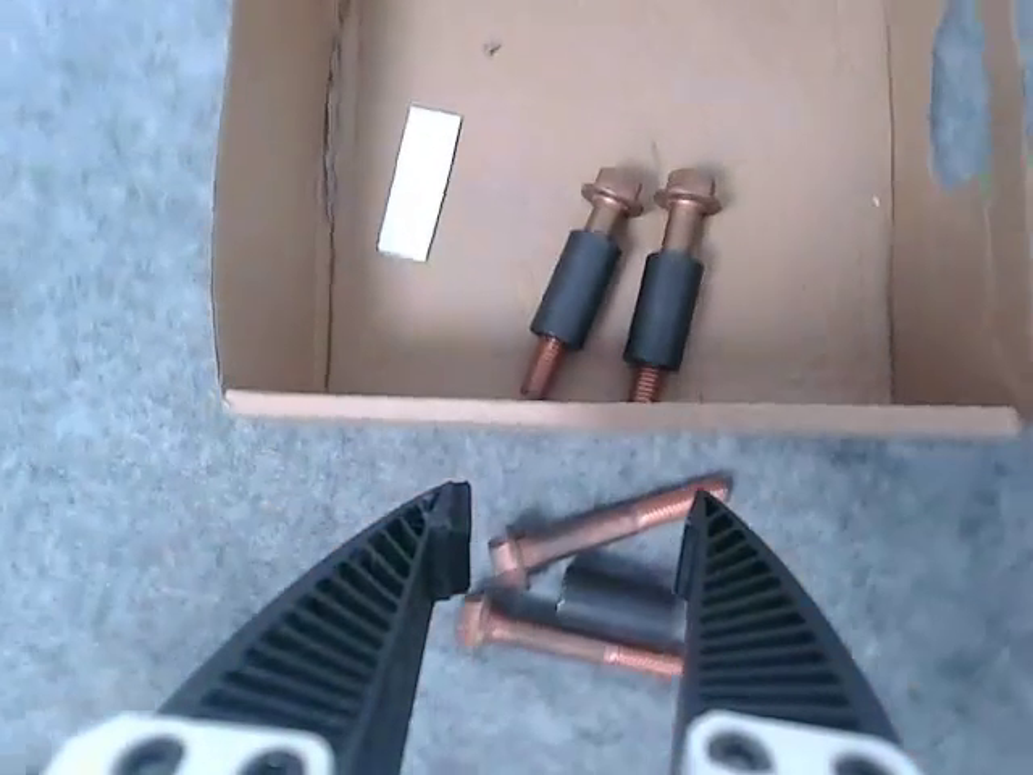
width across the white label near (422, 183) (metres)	0.019
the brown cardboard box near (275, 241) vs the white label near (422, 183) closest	brown cardboard box
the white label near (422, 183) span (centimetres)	5.1
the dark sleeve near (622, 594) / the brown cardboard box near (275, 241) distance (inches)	5.6
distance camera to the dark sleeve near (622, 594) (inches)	8.4
